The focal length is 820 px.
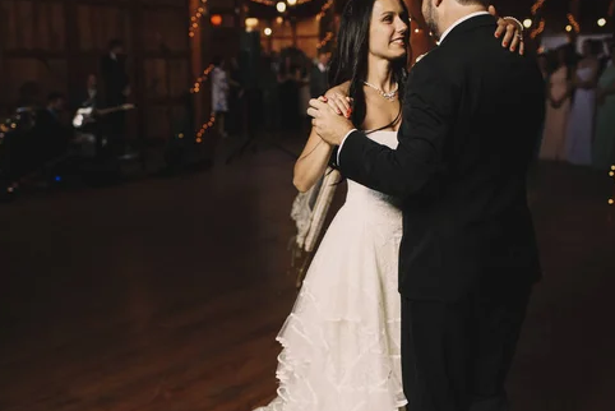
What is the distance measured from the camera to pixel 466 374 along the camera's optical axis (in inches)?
69.9

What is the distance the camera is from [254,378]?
314 centimetres

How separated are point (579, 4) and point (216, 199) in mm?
10640

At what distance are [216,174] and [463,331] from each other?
283 inches

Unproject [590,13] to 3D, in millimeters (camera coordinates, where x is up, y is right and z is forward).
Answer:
(3798, 5591, 16146)

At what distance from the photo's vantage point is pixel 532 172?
6.28m

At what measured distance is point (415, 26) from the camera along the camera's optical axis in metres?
4.51

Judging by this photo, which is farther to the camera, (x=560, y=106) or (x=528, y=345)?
(x=560, y=106)

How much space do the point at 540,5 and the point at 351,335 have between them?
13.0 m

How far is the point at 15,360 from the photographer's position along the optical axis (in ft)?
11.0

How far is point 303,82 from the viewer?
14.2 meters

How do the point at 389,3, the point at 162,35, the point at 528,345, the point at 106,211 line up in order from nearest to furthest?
the point at 389,3
the point at 528,345
the point at 106,211
the point at 162,35

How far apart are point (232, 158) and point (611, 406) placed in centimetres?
749

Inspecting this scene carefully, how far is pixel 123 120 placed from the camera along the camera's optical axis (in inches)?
365

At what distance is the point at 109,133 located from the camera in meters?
8.96

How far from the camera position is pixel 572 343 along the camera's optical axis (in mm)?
3536

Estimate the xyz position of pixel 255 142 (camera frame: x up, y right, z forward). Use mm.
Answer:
(921, -753, 11926)

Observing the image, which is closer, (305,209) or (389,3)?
(389,3)

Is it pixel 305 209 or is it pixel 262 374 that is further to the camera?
pixel 305 209

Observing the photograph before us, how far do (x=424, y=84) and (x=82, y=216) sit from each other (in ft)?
17.2

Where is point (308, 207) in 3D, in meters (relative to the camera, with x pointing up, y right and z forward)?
(-0.01, 0.00, 4.76)

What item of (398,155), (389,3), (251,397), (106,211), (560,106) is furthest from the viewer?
(560,106)

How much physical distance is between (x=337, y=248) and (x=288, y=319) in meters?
0.27
